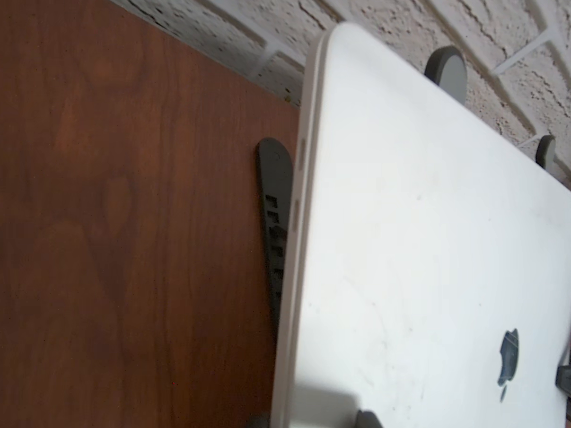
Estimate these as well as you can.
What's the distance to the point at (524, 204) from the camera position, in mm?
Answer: 171 millimetres
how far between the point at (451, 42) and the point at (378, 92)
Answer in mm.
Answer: 233 millimetres
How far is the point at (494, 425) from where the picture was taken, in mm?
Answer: 149 millimetres
